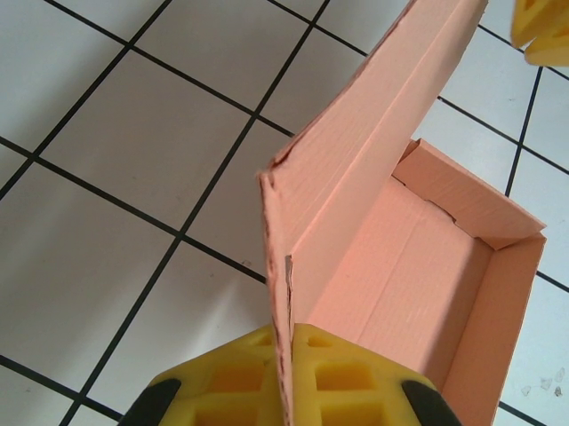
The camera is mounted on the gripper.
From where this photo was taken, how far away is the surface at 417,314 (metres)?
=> 0.230m.
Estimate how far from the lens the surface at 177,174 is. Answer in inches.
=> 8.9in.
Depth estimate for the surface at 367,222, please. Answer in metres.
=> 0.241m.
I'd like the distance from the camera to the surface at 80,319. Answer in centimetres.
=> 19.2cm.
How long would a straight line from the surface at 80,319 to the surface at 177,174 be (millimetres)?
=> 100mm.
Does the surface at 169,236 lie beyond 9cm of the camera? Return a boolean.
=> True
